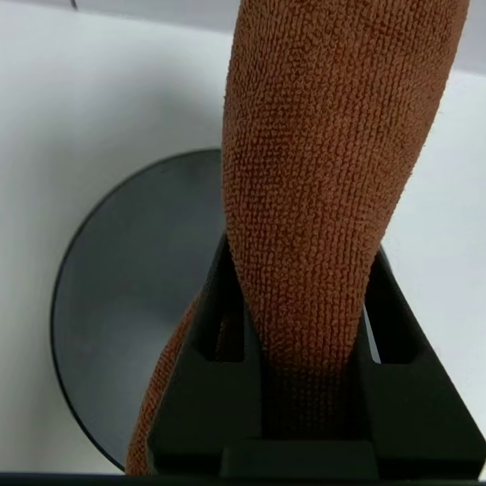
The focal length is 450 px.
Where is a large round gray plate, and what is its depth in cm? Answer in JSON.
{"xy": [137, 260], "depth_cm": 29.1}
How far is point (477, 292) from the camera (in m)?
0.347
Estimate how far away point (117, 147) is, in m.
0.323
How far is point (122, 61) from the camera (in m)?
0.341
